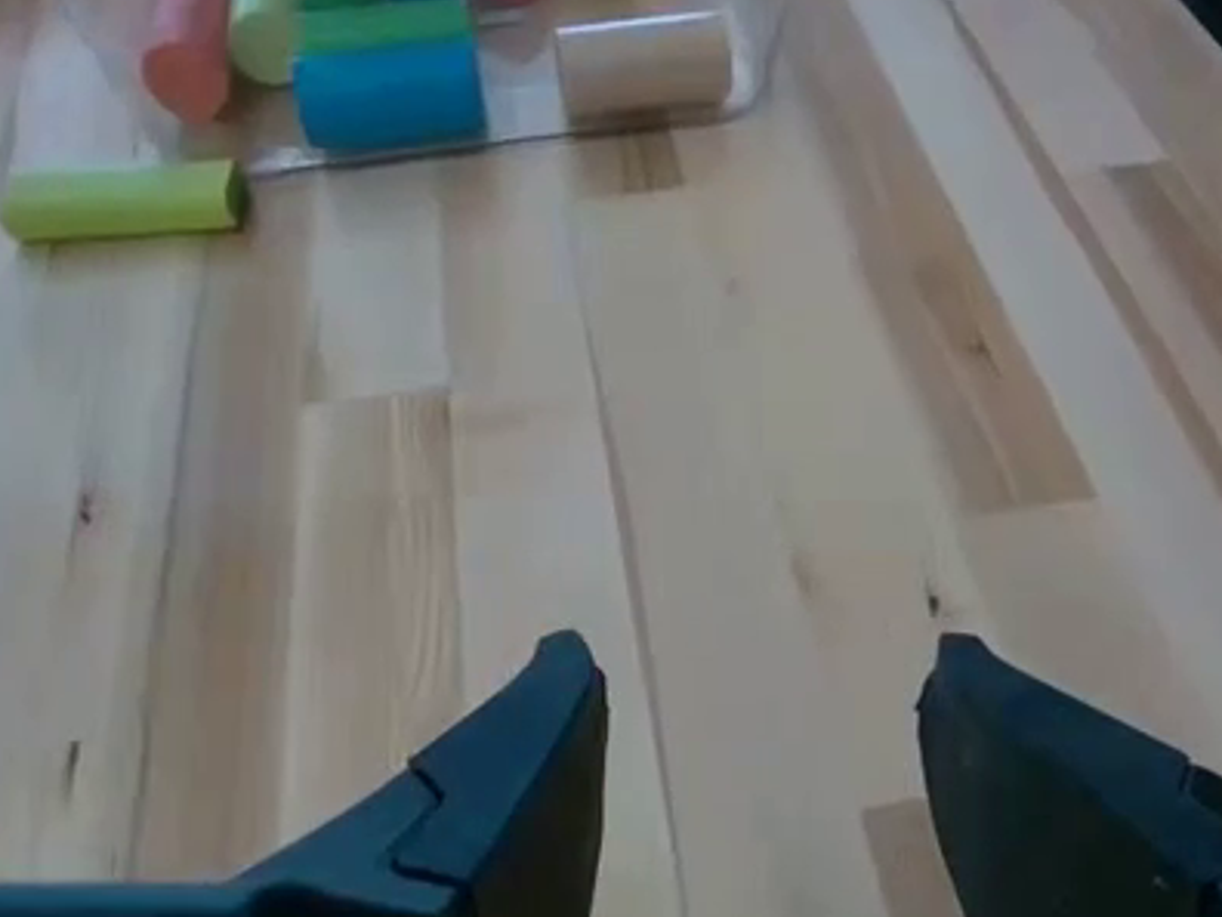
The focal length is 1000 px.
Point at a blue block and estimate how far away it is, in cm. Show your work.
Location: (387, 100)
Edge pixels: (299, 109), (480, 88)
Span in the image = √((480 − 299)² + (109 − 88)²) = 182 px
Actual span ≈ 6.3 cm
Depth = focal length × actual span ÷ span in the image = 1000 × 6.3 ÷ 182 = 34.6 cm
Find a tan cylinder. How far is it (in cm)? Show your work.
Location: (646, 63)
Edge pixels: (559, 73), (730, 56)
Span in the image = √((730 − 559)² + (73 − 56)²) = 172 px
Actual span ≈ 6.4 cm
Depth = focal length × actual span ÷ span in the image = 1000 × 6.4 ÷ 172 = 37.2 cm
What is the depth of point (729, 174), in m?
0.360
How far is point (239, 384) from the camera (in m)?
0.304
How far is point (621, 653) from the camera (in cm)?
25.3
